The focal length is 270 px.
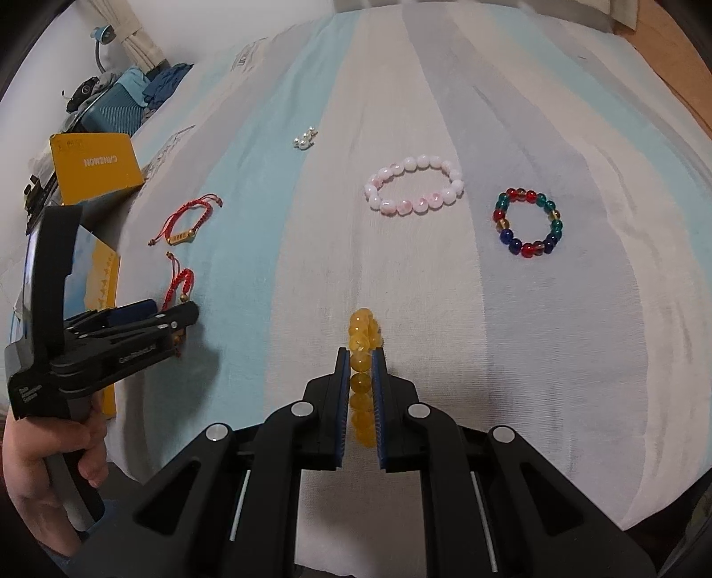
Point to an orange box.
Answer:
(96, 167)

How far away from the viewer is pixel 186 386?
179 millimetres

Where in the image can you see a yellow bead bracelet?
[363, 351]

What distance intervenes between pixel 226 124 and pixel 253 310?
385 millimetres

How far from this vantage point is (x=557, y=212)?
17.4 centimetres

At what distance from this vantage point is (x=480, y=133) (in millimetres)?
230

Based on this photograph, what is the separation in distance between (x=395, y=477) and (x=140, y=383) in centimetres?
24.2

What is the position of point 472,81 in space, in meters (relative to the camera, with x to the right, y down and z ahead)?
(0.161, -0.309, 0.294)

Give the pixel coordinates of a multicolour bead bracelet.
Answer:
(527, 222)

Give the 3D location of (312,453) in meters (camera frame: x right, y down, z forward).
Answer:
(-0.014, 0.044, 0.063)

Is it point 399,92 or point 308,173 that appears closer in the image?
point 308,173

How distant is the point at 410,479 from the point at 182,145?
59.8 centimetres

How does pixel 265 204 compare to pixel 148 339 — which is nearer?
pixel 148 339

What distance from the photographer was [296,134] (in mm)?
289

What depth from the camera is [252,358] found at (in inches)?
7.03

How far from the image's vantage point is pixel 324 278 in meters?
0.192

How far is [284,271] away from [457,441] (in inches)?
6.77

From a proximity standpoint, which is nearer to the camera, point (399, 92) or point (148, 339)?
point (148, 339)

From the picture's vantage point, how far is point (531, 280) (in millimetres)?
162

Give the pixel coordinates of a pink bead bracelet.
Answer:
(414,185)

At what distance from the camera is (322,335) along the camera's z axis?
17.6 centimetres
